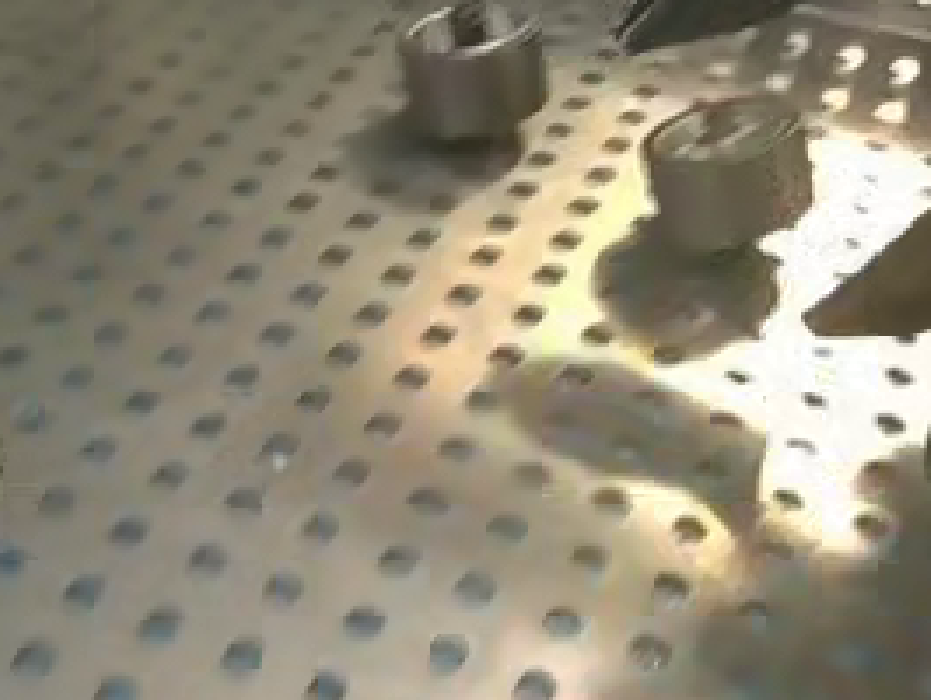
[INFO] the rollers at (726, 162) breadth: 3.3 centimetres
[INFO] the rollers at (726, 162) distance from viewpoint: 28.7 centimetres
